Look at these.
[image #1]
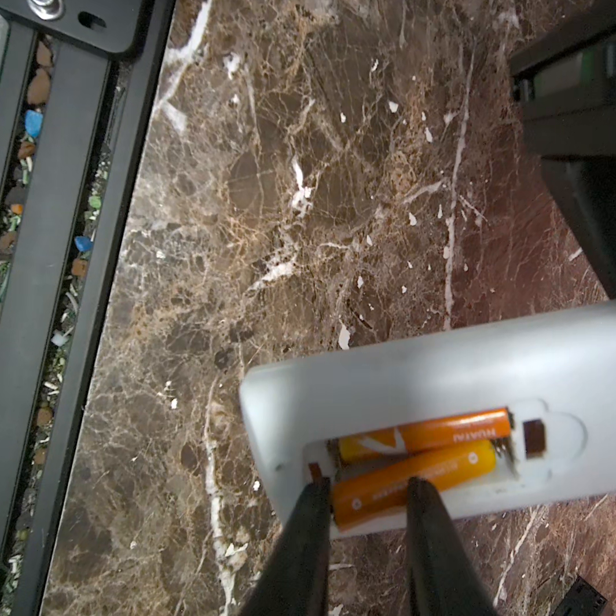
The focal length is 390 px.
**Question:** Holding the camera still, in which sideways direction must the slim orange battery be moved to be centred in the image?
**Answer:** left

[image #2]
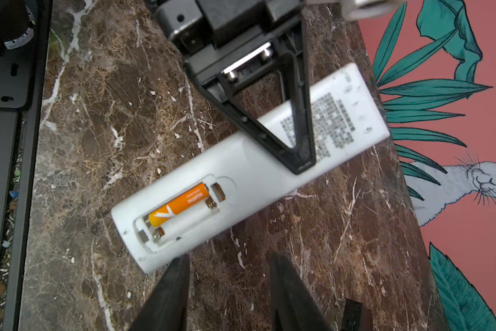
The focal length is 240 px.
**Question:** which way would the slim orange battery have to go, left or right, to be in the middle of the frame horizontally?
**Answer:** right

